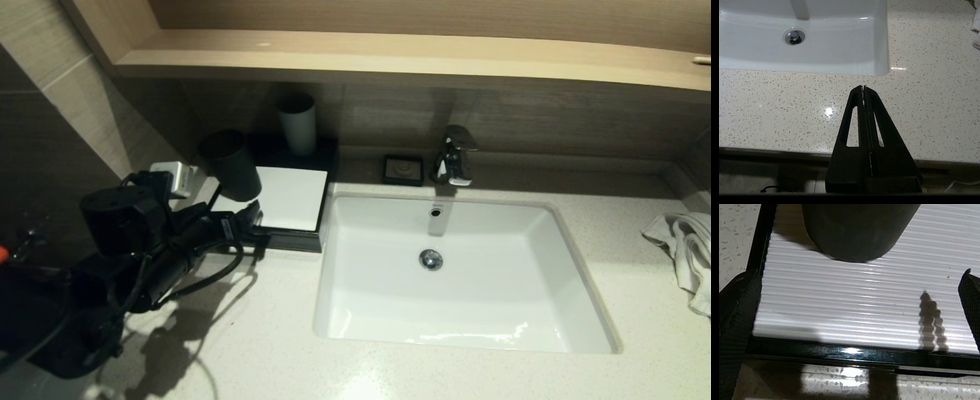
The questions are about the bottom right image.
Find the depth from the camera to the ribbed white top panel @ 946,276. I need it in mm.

Maybe 167 mm.

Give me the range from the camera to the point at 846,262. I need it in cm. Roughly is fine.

About 16 cm.

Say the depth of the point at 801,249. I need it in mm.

Around 156 mm.

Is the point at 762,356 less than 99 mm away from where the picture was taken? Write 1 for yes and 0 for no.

0

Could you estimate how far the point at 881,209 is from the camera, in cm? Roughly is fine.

The camera is 11 cm from the point at 881,209.

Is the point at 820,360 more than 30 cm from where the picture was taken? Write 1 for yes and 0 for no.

0

